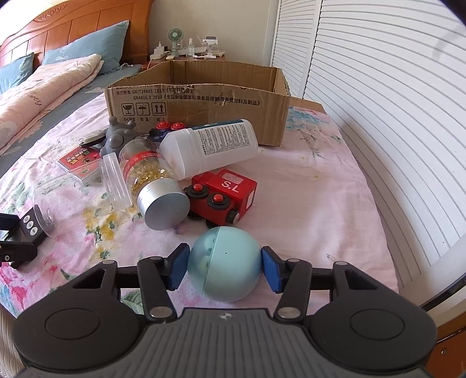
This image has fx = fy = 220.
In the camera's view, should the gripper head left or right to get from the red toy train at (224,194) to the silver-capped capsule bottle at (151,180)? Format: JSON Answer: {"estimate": "left"}
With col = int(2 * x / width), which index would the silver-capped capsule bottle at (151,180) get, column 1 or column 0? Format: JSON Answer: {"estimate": "column 0"}
